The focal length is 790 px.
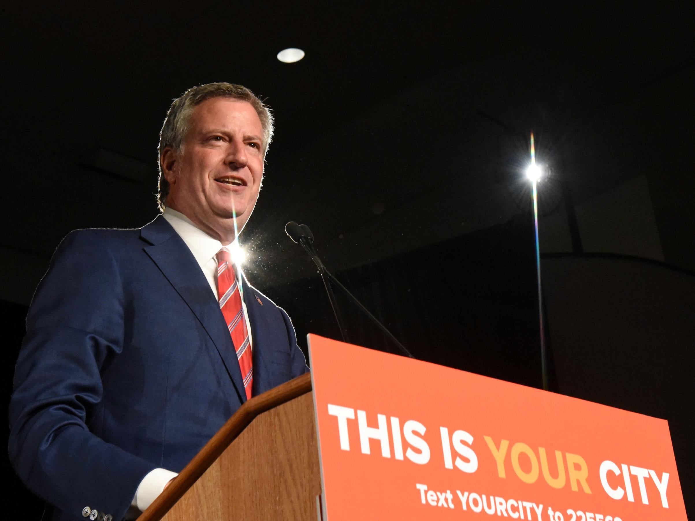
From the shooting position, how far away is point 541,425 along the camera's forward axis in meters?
0.91

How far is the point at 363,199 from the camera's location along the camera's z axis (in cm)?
306

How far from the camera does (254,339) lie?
1.60 meters

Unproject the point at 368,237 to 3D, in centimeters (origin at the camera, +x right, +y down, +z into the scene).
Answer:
(8, -9, 302)

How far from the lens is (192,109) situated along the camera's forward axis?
6.16ft

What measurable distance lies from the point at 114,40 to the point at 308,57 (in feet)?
2.36

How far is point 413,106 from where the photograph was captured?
3.21 m

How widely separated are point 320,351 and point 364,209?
2316 mm

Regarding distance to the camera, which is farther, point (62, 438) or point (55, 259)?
point (55, 259)

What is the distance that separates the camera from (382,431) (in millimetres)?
776

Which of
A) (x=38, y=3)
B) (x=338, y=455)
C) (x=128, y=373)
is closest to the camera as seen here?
(x=338, y=455)

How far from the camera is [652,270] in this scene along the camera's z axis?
10.8ft

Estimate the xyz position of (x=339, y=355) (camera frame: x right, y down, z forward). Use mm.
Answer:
(-8, 93, 772)

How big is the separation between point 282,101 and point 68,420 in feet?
6.52

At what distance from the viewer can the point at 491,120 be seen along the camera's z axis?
11.2 ft

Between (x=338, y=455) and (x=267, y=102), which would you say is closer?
(x=338, y=455)

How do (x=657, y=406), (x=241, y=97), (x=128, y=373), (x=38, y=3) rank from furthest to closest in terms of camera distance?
(x=657, y=406), (x=38, y=3), (x=241, y=97), (x=128, y=373)

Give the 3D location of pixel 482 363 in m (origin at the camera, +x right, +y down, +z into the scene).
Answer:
(0.54, 0.41, 3.17)

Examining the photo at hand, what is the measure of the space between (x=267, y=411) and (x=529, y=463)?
297mm

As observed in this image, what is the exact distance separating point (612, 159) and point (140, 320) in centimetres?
260

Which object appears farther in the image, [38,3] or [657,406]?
[657,406]

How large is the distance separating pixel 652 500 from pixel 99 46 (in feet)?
7.81

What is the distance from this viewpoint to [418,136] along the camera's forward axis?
3242 mm
